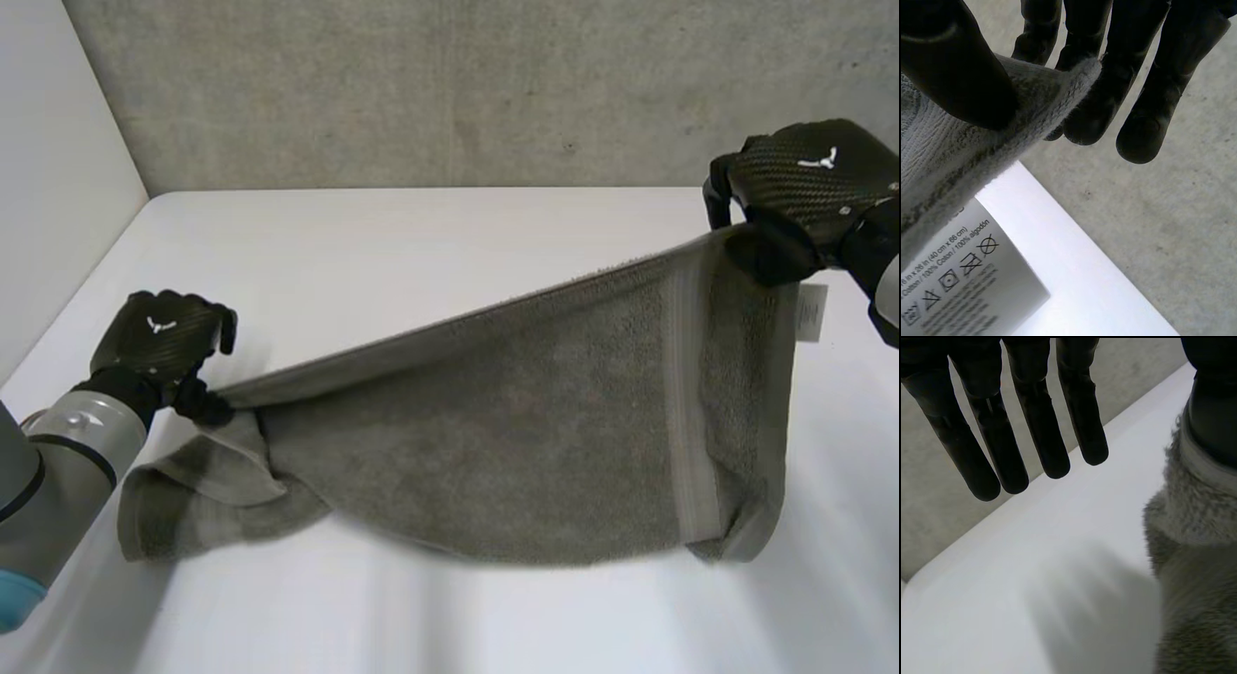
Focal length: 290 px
The surface at (1010, 187) and the surface at (1047, 155) sit about 15.6 centimetres from each other.
As far as I can tell, the surface at (1078, 286) is 53.3 centimetres from the camera.
As the crow flies, the surface at (1177, 291) to the surface at (1177, 299) is 1.7 centimetres.
In camera coordinates, the surface at (1047, 155) has a depth of 74.8 centimetres.
The surface at (1010, 187) is at a depth of 63.3 centimetres.
